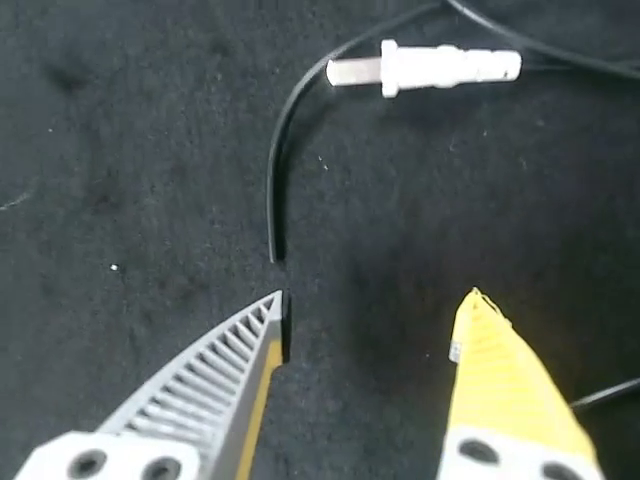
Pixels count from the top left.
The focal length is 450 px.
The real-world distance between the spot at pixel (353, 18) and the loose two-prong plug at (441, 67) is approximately 1.7 in.
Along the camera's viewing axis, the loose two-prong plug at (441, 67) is 5.2 in out.
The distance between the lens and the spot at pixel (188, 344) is 6.3 in.
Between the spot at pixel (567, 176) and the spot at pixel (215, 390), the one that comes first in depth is the spot at pixel (215, 390).
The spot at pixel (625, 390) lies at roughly 4.8 in from the camera.
